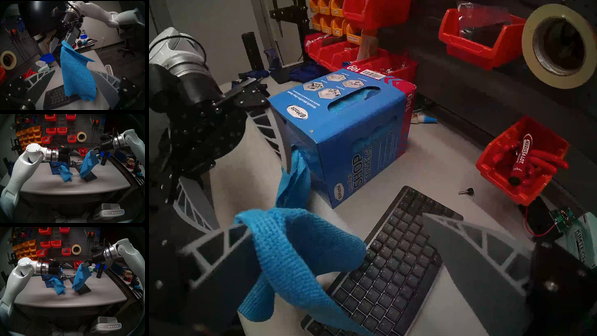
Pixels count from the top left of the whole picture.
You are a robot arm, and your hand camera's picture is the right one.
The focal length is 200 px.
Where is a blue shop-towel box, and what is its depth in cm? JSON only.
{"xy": [351, 120], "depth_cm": 31.1}
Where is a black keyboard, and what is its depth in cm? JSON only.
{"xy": [393, 259], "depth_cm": 31.1}
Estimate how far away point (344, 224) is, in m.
0.382
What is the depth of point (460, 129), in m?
0.571
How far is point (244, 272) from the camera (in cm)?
7.0
